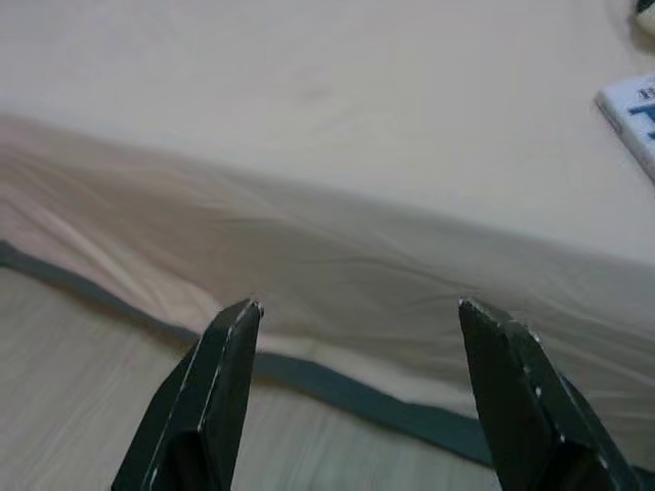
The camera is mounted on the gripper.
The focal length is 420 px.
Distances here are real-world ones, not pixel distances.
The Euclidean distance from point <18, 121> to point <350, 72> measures 34.6 centimetres.
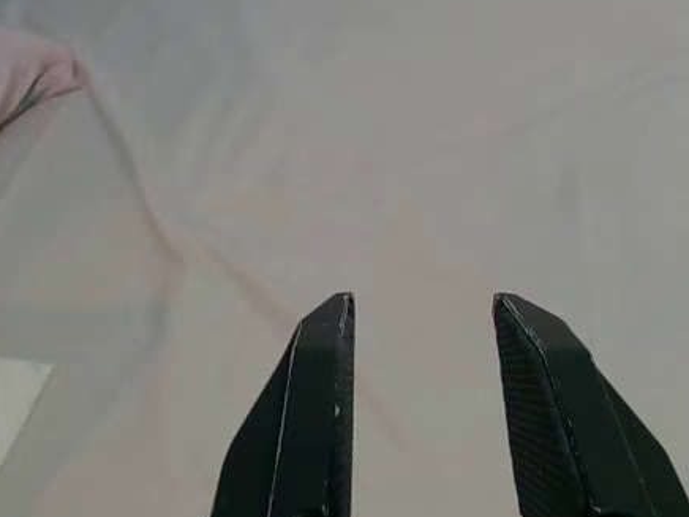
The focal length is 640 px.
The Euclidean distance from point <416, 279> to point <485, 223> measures 8.4 centimetres.
